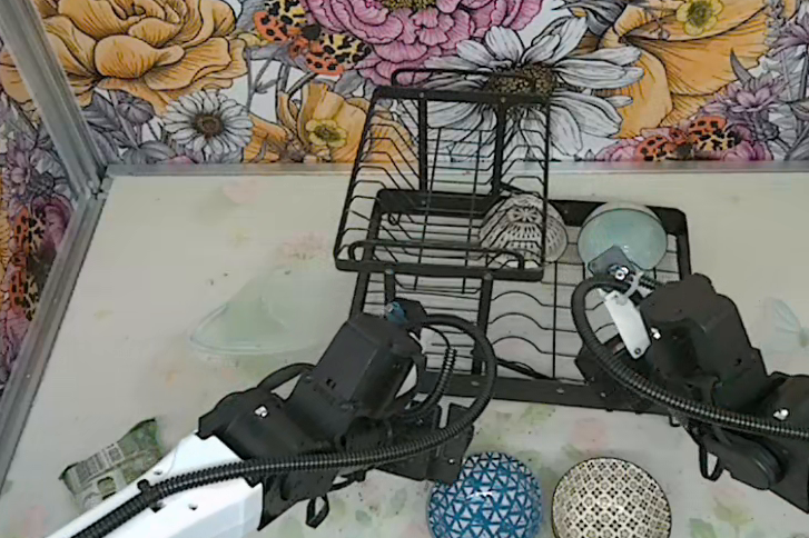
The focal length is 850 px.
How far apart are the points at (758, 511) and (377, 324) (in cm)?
52.1
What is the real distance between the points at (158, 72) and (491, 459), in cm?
69.3
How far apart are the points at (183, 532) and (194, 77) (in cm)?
79.9
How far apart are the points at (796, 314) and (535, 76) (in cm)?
46.3
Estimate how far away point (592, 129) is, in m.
1.23
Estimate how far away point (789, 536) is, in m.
0.89
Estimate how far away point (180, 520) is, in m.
0.50
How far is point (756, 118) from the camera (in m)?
1.23
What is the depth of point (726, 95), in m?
1.19
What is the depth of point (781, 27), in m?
1.10
